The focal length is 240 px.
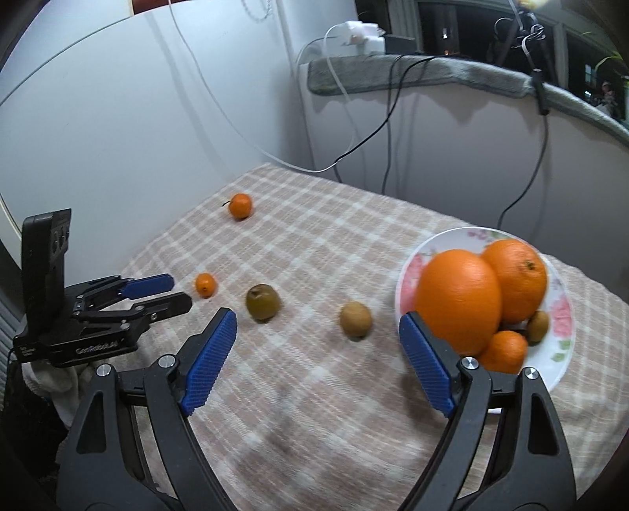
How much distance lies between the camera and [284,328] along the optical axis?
0.686 feet

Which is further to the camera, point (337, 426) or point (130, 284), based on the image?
point (130, 284)

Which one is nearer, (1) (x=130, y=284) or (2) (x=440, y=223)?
(1) (x=130, y=284)

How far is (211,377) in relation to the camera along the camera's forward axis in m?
0.077

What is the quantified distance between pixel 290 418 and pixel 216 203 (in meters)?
0.356

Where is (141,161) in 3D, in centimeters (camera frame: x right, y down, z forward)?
(-28.2, -14.0, 29.6)

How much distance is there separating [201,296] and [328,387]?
0.170 metres

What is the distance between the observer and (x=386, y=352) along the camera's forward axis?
0.178 m

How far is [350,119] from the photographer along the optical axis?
44.9 centimetres

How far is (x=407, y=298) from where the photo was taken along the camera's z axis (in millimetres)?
178

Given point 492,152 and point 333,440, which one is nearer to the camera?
point 333,440

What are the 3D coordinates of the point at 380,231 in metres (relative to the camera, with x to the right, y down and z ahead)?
(0.075, -0.020, 0.279)

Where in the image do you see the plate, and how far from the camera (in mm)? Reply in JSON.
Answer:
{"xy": [444, 244], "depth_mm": 210}

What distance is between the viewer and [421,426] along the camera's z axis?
0.127 meters

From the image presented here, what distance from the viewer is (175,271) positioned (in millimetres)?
285

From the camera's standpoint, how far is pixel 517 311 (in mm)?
132

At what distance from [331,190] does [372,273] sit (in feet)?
0.542

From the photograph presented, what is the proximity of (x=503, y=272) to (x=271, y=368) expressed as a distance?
0.198m
